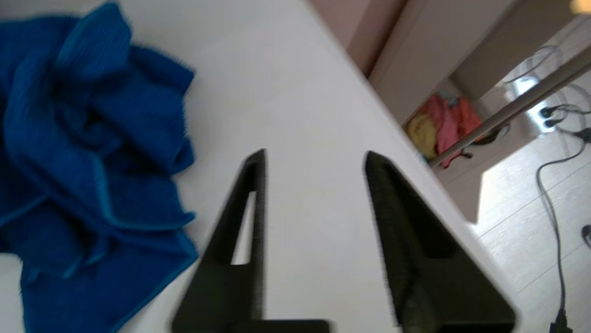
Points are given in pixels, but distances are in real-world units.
What's the distance between pixel [192, 169] and pixel [387, 326]?
Answer: Estimated: 18.1 cm.
So how far away from us is pixel [306, 307] in this picture?
Answer: Approximately 22.6 cm.
What distance is pixel [387, 326] from the camera at?
Answer: Around 22.7 cm.
Distance of pixel [276, 243] relative to pixel [98, 31]?
Answer: Just about 17.5 cm.
What's the distance from my viewpoint to pixel [192, 169]?
Answer: The camera is 25.1 cm from pixel [192, 169].
How far from the camera would you say pixel [85, 283] is?
Answer: I'd estimate 21.4 cm.
